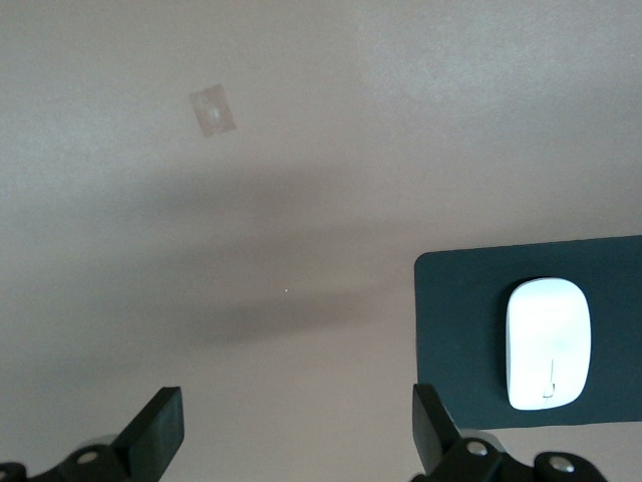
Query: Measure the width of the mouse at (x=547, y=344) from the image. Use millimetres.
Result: 61 millimetres
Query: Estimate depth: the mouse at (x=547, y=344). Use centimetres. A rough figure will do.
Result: The depth is 28 centimetres.
